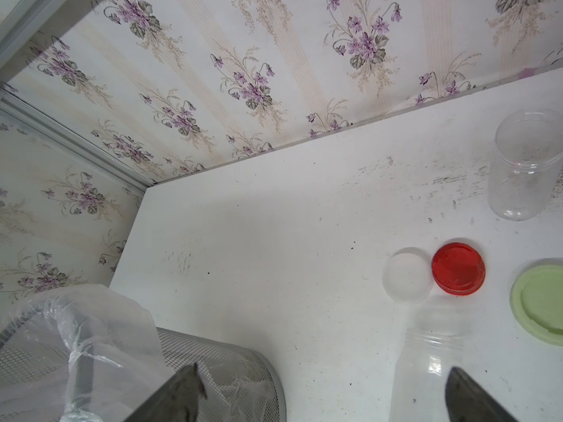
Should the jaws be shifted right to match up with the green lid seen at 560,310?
yes
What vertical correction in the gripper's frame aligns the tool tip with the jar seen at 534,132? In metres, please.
0.051 metres up
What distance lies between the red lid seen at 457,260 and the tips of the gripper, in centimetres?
30.9 centimetres
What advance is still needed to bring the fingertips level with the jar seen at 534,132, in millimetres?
218 millimetres
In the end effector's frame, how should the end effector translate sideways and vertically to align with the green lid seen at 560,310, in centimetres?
26.0 centimetres to the right and 11.3 centimetres down
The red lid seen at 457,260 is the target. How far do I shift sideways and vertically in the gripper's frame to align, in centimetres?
17.8 centimetres to the right and 10.0 centimetres down
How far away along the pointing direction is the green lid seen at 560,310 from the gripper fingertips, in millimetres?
162 millimetres
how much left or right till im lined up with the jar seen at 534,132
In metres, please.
0.213 metres to the right
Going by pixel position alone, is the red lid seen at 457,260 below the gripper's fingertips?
no
